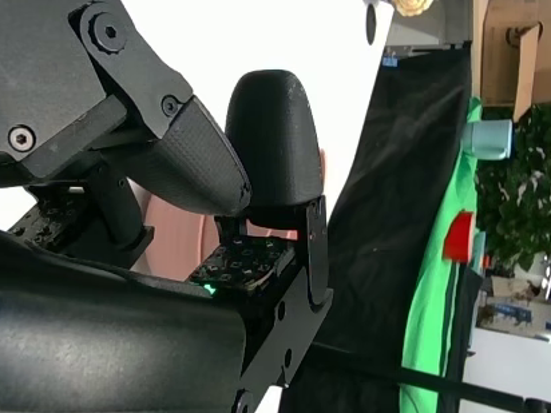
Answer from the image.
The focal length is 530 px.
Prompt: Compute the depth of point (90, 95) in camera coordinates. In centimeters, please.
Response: 8.4 cm

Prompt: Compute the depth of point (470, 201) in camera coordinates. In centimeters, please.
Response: 104.9 cm

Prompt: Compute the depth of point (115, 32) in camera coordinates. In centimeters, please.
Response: 8.8 cm

